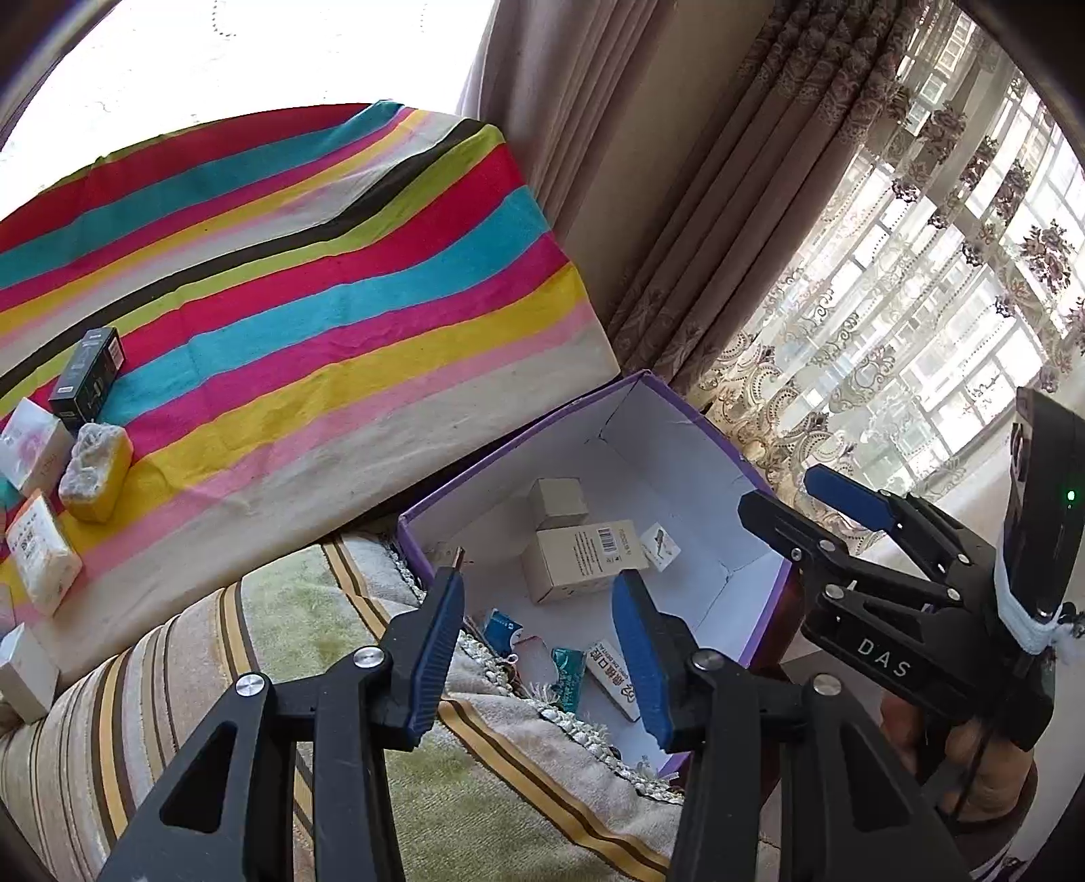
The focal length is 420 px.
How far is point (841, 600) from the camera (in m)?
0.098
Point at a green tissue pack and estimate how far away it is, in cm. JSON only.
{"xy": [568, 669], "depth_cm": 30.3}
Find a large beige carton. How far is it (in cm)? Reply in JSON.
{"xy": [584, 560], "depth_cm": 33.9}
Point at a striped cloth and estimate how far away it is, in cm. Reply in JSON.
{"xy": [326, 285], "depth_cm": 34.7}
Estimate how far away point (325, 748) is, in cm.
5.0
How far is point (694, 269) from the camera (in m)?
0.835
